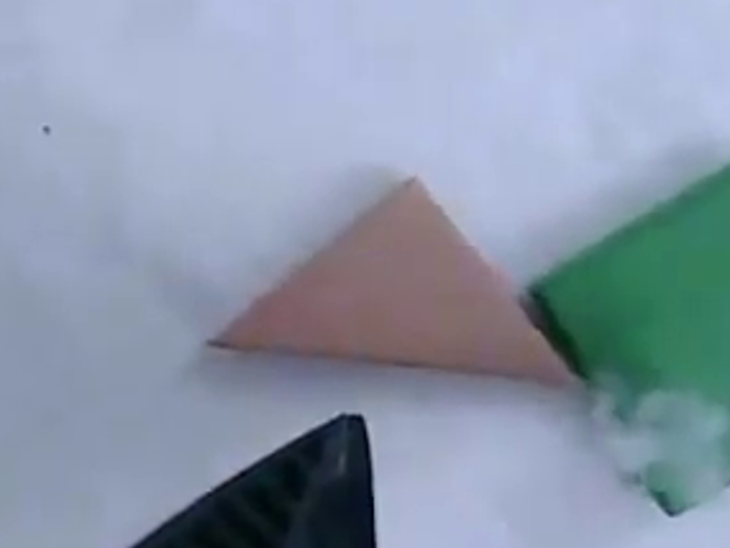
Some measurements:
The estimated depth of the tan triangle @ [395, 300] from the camera is fifteen centimetres.
Judging by eye, the point at [395, 249] is fifteen centimetres from the camera.
In this image, the depth of the green square @ [710, 326] is roughly fifteen centimetres.
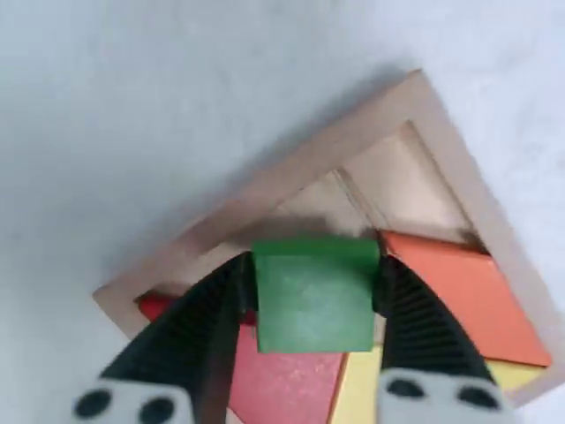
The estimated depth of the tray @ [265, 193] from the camera is twelve centimetres.
Judging by eye, the green square @ [313, 305] is twelve centimetres from the camera.
In this image, the depth of the point at [171, 169] is roughly twelve centimetres.
